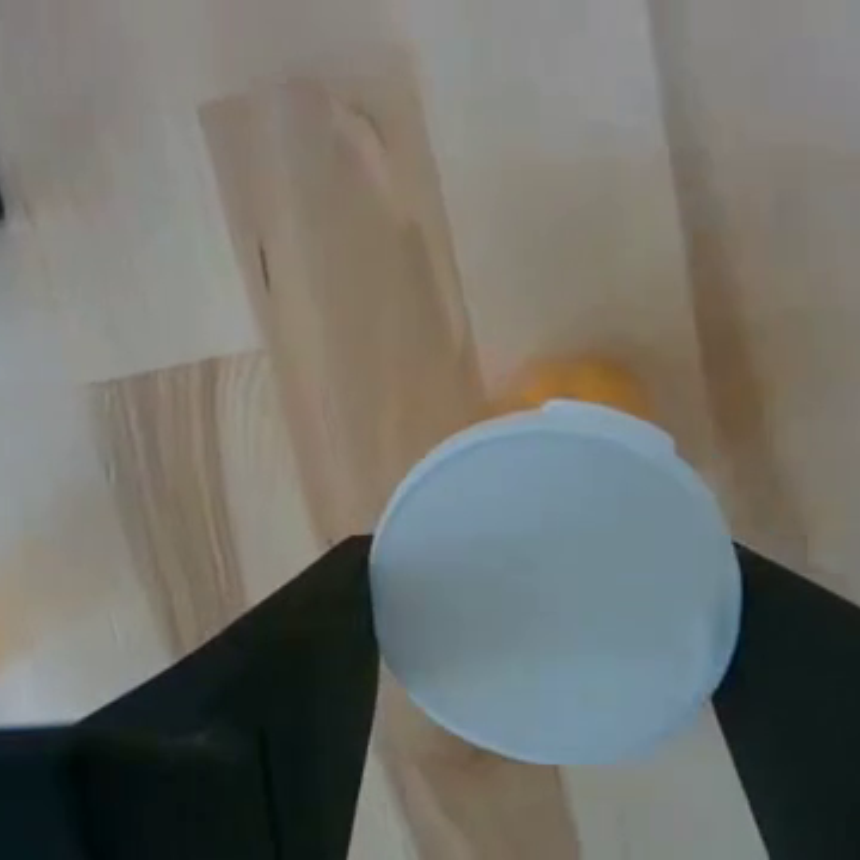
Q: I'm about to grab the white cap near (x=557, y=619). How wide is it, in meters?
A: approx. 0.045 m
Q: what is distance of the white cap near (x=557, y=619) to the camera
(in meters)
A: approx. 0.093 m
